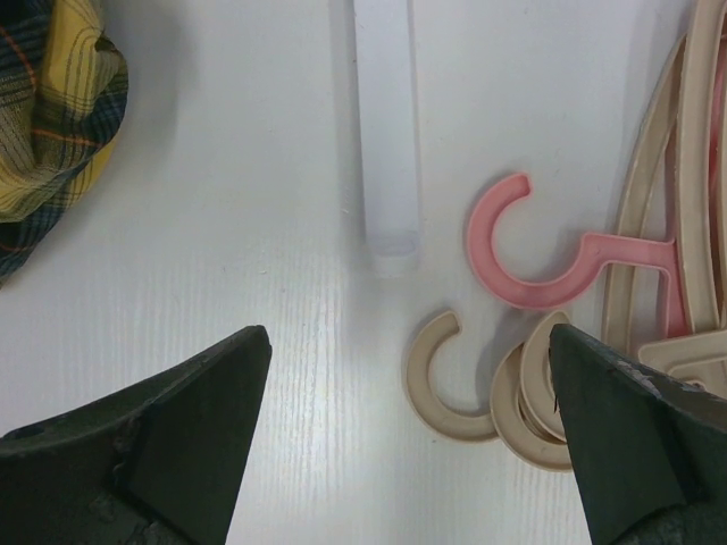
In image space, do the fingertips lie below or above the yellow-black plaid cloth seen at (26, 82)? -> below
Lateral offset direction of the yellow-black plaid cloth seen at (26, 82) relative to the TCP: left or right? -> left
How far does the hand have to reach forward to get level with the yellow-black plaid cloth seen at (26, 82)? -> approx. 10.3 cm
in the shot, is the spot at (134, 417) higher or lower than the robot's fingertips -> lower
